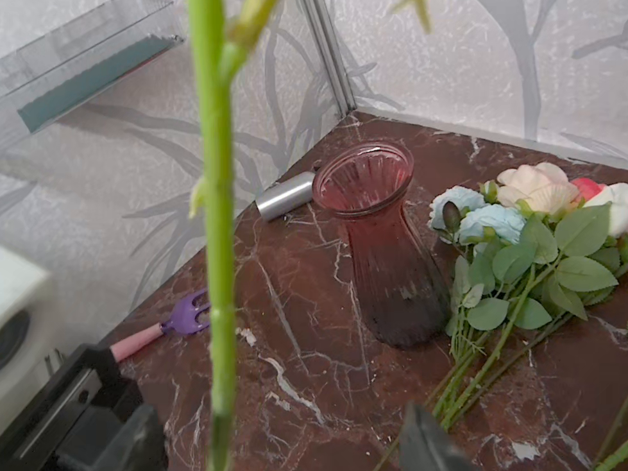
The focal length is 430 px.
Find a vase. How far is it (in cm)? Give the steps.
Location: (362, 182)
Edge pixels: (354, 146), (407, 347)
Span in pixels = sqrt((407 - 354)**2 + (347 - 146)**2) = 208 px
True span ~ 21.8 cm
Depth = focal length * true span / span in pixels = 430 * 21.8 / 208 = 45.1 cm
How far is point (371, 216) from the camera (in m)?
0.385
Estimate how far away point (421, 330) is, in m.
0.473
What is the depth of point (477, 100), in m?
0.728
